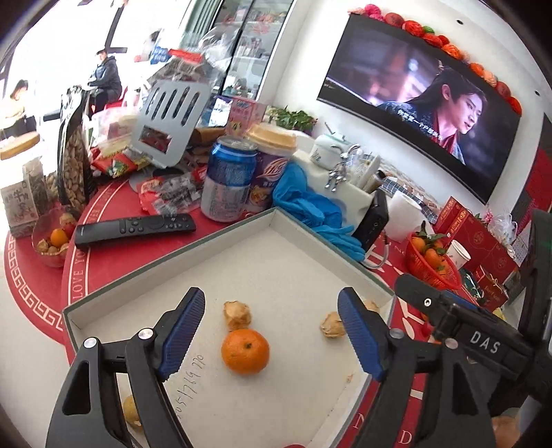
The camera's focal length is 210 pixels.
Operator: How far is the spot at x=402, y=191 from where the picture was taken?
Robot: 1.370 m
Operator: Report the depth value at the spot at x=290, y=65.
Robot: 1.572 m
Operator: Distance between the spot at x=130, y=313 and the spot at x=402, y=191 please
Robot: 1.715 m
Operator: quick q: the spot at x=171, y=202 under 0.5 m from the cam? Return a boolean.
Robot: true
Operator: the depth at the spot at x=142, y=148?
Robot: 0.286 m
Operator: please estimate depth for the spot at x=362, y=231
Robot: 0.332 m
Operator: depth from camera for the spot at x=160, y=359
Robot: 0.058 m
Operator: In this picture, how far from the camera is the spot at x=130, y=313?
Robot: 0.150 m
